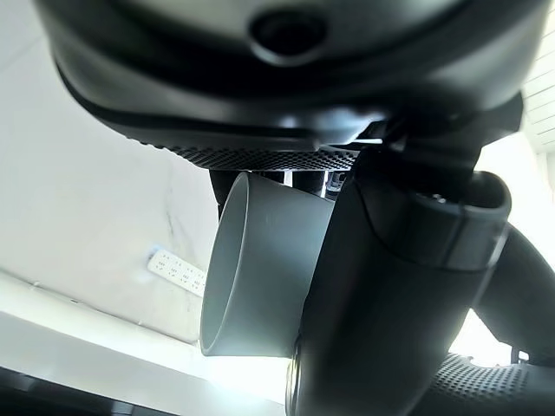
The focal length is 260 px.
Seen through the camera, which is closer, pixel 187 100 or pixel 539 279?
pixel 187 100

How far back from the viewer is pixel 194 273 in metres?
0.775

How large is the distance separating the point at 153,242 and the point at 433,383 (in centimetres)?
76.1

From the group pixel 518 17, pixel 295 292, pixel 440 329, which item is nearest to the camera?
pixel 518 17

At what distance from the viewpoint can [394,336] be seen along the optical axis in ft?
0.220

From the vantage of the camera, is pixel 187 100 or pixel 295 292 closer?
pixel 187 100

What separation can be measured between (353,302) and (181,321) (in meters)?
0.822

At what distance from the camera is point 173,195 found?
713 millimetres

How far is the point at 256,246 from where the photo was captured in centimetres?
8.9

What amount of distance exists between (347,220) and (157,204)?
28.91 inches

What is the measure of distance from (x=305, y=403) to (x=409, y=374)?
0.108 ft

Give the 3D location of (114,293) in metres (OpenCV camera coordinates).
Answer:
(-0.454, 0.191, 0.680)

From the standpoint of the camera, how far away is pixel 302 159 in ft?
0.295

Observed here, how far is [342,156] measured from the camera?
9.3cm

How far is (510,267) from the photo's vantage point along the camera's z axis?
73 millimetres

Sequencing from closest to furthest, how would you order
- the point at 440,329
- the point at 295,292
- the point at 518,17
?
the point at 518,17 < the point at 440,329 < the point at 295,292

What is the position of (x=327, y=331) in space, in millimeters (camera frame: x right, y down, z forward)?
(11, 32, 76)

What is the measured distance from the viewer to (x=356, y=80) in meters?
0.051

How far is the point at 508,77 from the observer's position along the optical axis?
0.053m

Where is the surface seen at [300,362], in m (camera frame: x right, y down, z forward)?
(0.003, 0.047, 0.086)

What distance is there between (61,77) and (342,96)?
6.1cm

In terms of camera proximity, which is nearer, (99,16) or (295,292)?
(99,16)

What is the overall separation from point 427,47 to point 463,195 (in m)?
0.030
